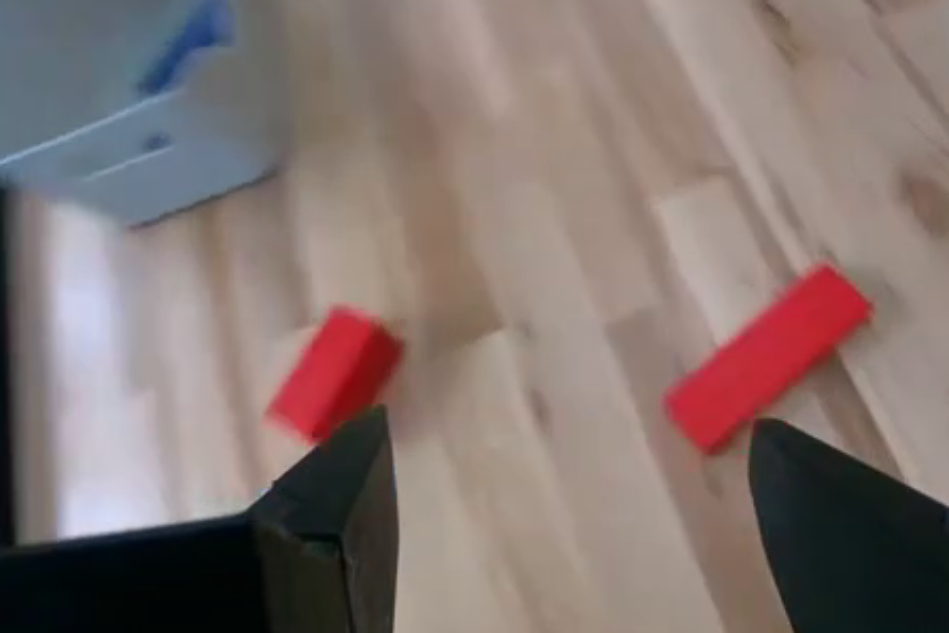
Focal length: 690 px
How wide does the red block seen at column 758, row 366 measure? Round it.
3 cm
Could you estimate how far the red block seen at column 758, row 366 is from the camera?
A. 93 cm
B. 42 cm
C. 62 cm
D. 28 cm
D
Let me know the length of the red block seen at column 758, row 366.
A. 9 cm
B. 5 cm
A
